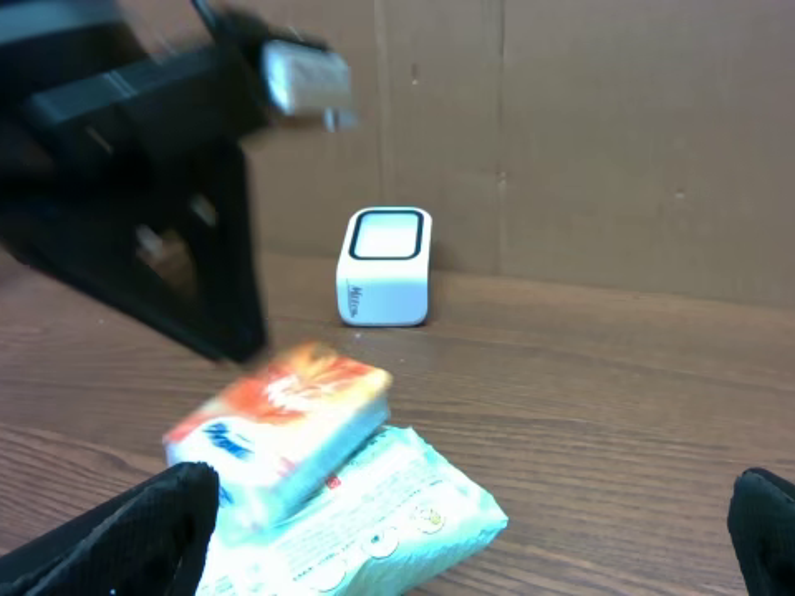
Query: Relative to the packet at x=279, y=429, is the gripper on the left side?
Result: No
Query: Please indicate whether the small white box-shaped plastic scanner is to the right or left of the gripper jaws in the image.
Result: Left
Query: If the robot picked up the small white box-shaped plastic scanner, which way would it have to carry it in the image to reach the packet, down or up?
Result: Down
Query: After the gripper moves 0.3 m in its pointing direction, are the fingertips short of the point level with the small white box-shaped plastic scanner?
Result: Yes
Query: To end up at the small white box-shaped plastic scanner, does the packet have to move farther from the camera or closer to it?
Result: Farther
